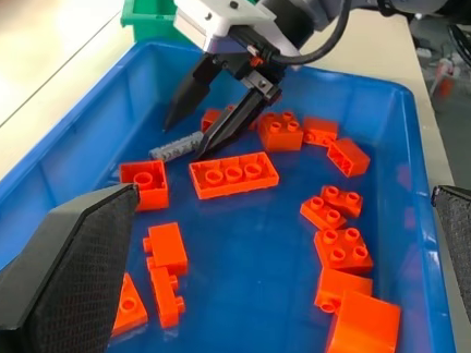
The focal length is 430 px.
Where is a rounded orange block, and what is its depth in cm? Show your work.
Position in the image: (362, 341)
Edge pixels: (331, 323), (396, 346)
Size in pixels = √((396 − 331)² + (346 − 323)²) = 69 px
Physical size ≈ 3.2 cm
Distance = focal length × physical size / size in pixels = 430 × 3.2 / 69 = 19.9 cm
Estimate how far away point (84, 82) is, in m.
0.42
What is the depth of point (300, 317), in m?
0.24
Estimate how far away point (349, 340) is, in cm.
20.9
